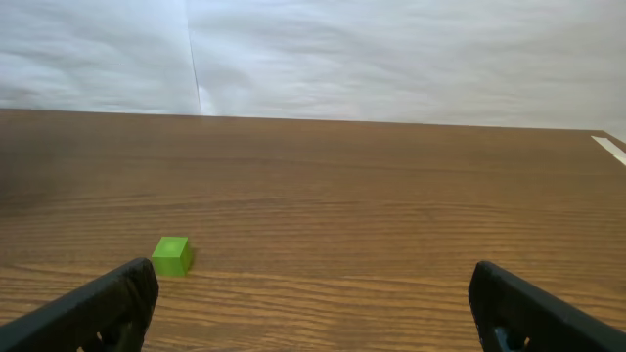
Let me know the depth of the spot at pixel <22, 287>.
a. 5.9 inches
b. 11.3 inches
b
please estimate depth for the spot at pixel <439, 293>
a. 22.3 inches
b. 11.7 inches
b
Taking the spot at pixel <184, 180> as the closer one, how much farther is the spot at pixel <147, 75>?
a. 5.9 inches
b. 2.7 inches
a
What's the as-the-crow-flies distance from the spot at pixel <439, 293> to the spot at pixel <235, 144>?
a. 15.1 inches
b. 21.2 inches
a
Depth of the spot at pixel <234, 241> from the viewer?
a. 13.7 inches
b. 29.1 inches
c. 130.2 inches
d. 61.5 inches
a
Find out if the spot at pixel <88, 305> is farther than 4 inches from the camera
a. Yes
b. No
b
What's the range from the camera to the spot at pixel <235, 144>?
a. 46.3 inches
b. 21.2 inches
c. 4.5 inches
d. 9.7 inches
b
